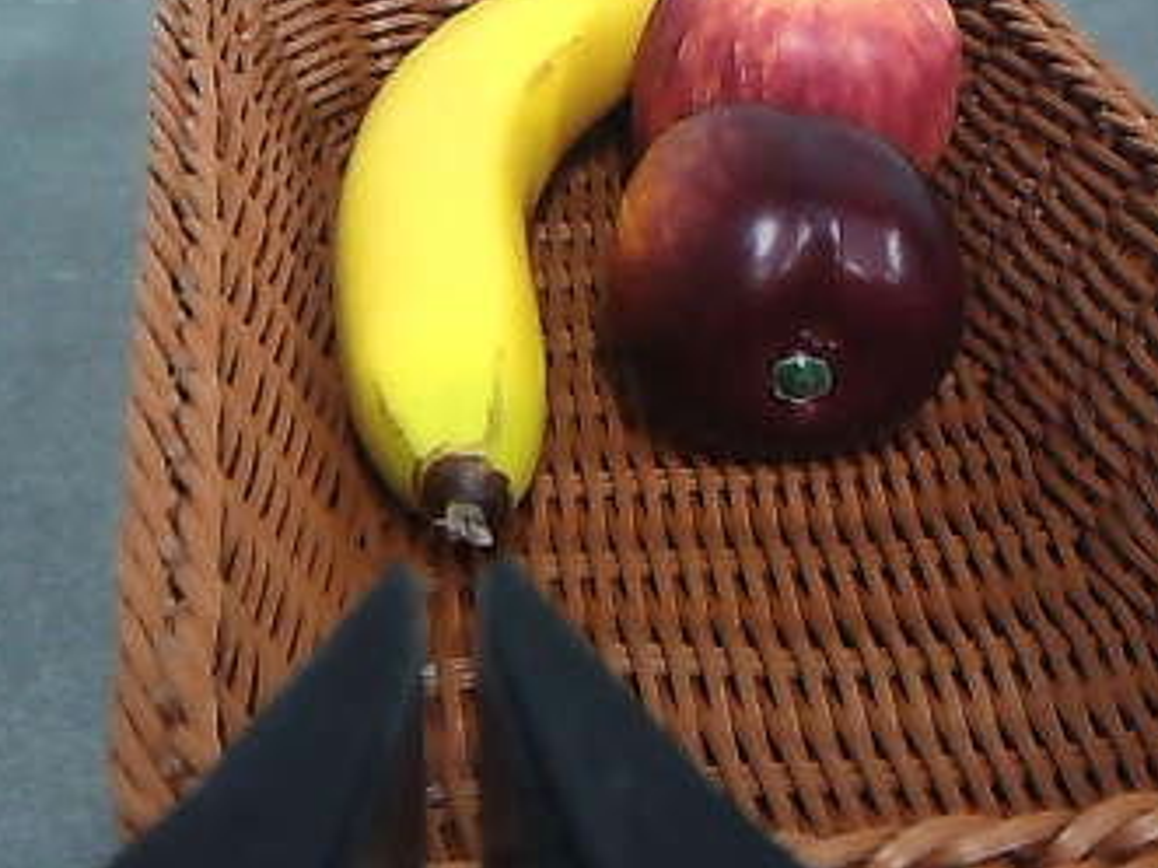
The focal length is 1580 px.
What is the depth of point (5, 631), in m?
0.27
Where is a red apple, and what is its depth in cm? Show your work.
Location: (795, 33)
Opposite edges: (651, 24), (958, 47)
Size in the image = √((958 - 651)² + (47 - 24)²) = 308 px
Actual size ≈ 6.3 cm
Distance = focal length · actual size / size in the image = 1580 · 6.3 / 308 = 32.3 cm
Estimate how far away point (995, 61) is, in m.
0.35
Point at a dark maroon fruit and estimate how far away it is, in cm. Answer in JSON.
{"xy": [788, 274], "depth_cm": 27.2}
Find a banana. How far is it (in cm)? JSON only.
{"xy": [446, 232], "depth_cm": 29.1}
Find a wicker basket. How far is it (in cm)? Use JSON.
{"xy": [253, 439], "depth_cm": 24.7}
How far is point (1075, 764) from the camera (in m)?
0.24
